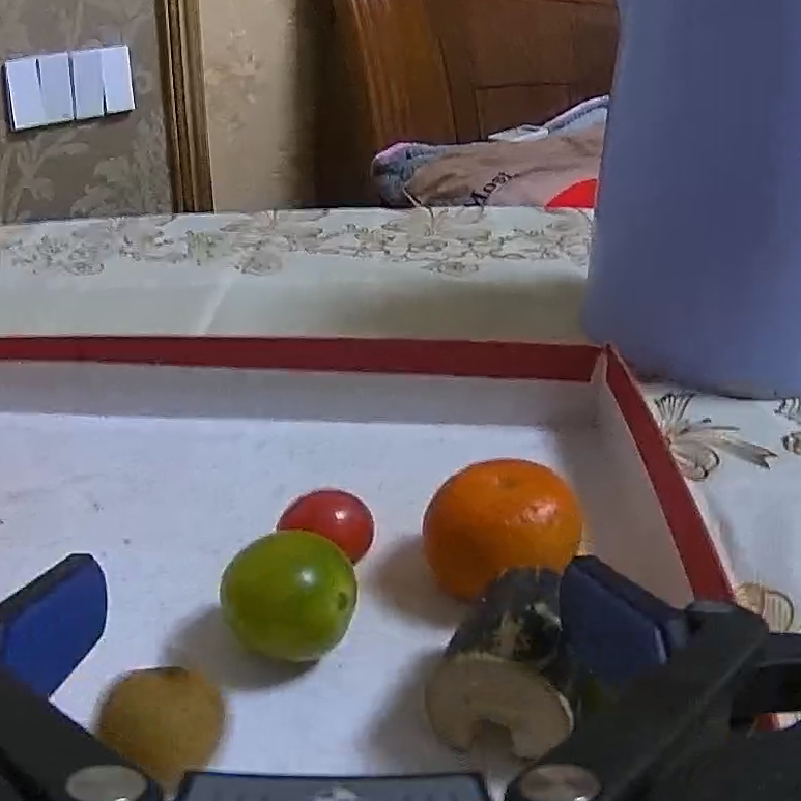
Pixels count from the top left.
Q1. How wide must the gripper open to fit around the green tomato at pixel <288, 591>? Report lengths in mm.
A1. 34

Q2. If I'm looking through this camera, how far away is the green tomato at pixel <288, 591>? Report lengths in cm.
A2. 18.2

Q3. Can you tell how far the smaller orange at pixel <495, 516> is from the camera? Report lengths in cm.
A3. 20.0

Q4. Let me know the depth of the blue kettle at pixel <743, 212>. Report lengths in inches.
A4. 11.6

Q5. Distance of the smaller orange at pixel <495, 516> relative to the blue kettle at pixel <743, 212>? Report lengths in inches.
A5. 7.8

